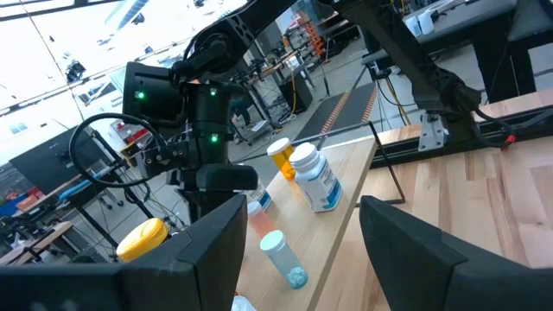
To end up at the white bottle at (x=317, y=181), should the yellow cap at (x=147, y=237) be nudged left or right?
Answer:
right
With respect to the yellow cap at (x=147, y=237), is the white cap at (x=277, y=147) on the right or the left as seen in the photo?
Answer:
right
The yellow cap at (x=147, y=237) is fixed. To meet it, should the white cap at (x=277, y=147) go farther from the camera or closer to the camera? Reply with one of those two words.
Answer:
closer
Based on this camera view, which vertical direction (down or up) increases the gripper's clearance from the yellow cap at (x=147, y=237)?
Answer:
up
To place the yellow cap at (x=147, y=237) at the white cap at (x=277, y=147), would a person move it down or up in the picture?
Answer:
up
